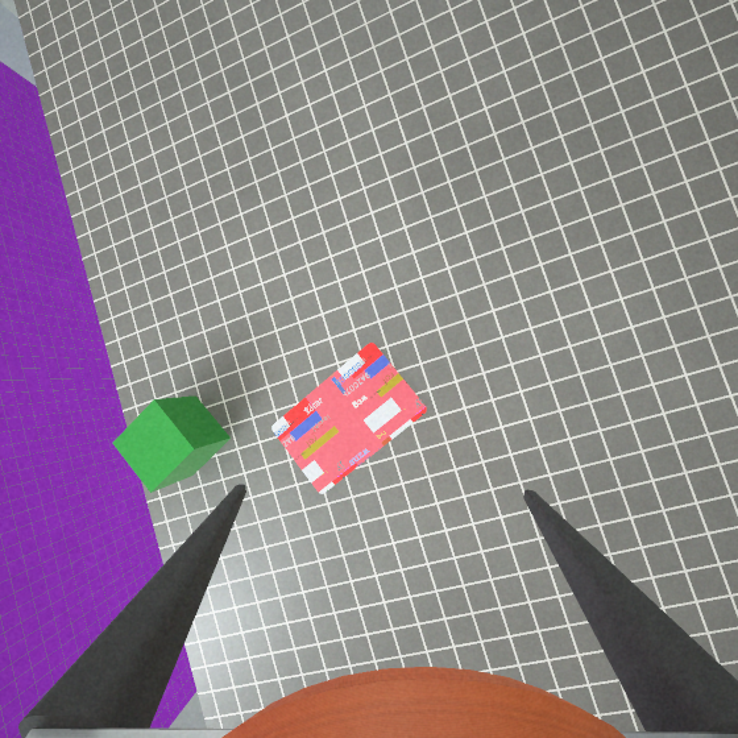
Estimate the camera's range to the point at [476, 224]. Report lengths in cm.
about 22.2 cm
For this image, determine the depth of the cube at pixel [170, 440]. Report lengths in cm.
about 21.5 cm
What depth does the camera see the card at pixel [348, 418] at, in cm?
about 23.4 cm
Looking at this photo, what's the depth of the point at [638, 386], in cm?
about 20.5 cm
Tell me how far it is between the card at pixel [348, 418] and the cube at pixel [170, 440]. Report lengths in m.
about 0.102 m
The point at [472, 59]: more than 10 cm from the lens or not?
yes
